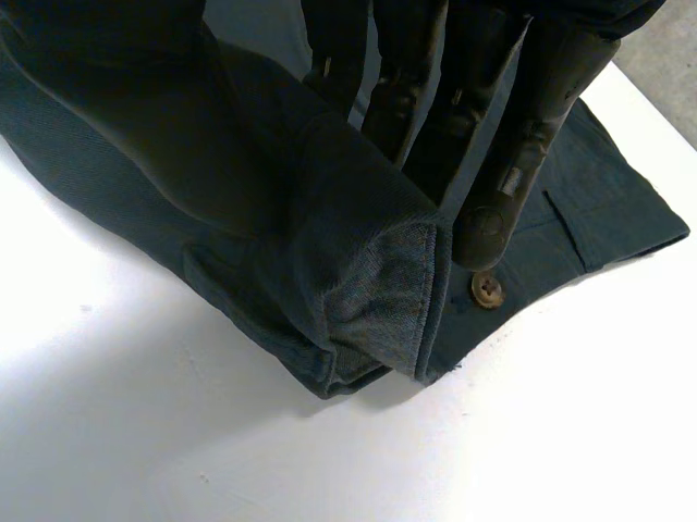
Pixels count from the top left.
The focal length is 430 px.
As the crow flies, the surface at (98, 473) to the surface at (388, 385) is 4.0 inches.
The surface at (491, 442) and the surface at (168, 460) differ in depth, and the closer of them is the surface at (168, 460).
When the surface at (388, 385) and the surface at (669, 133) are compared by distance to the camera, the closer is the surface at (388, 385).
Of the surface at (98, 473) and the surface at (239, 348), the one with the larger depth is the surface at (239, 348).
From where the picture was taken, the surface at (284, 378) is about 6.1 inches away.
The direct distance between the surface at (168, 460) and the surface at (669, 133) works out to 27.1 inches.
